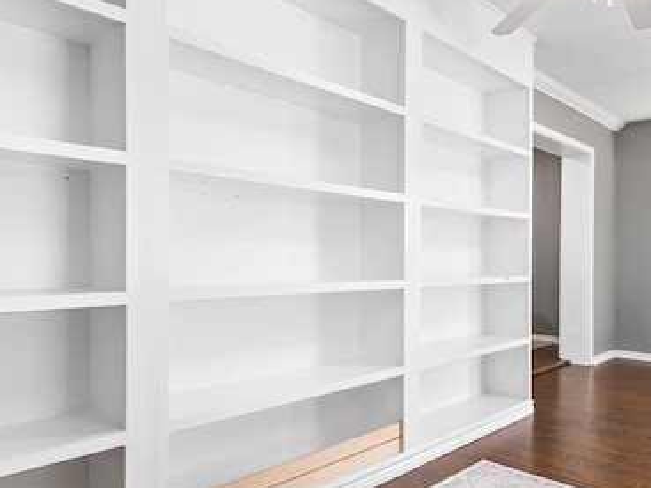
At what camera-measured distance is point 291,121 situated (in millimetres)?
2382

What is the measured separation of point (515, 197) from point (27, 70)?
2.64 m

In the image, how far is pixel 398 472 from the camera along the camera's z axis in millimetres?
2443

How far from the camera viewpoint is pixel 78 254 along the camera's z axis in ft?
5.93

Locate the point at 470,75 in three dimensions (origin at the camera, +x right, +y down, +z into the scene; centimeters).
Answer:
(89, -102, 318)

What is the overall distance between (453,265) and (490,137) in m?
0.86

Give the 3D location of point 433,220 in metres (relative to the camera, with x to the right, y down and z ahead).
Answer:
(0.65, -0.13, 3.09)

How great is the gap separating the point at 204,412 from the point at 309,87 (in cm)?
128

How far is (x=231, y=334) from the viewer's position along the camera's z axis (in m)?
2.15

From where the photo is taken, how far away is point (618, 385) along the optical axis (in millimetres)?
3987

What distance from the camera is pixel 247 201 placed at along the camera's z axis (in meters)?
2.22

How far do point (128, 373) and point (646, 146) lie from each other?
5267 millimetres

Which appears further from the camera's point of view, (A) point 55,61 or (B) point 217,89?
(B) point 217,89

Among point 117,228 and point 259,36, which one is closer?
point 117,228

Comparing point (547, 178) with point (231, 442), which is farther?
point (547, 178)

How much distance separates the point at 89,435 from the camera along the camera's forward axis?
1571 millimetres

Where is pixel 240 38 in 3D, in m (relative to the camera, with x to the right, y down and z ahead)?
(-0.32, -0.82, 2.23)

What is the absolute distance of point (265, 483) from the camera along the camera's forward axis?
1996 millimetres

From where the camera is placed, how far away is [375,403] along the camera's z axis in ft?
8.40

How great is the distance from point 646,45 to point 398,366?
8.92 ft

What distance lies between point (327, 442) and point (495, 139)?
2119 millimetres

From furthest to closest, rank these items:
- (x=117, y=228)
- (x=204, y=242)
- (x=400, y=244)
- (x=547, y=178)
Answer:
1. (x=547, y=178)
2. (x=400, y=244)
3. (x=204, y=242)
4. (x=117, y=228)

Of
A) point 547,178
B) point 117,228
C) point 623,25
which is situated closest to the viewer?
point 117,228
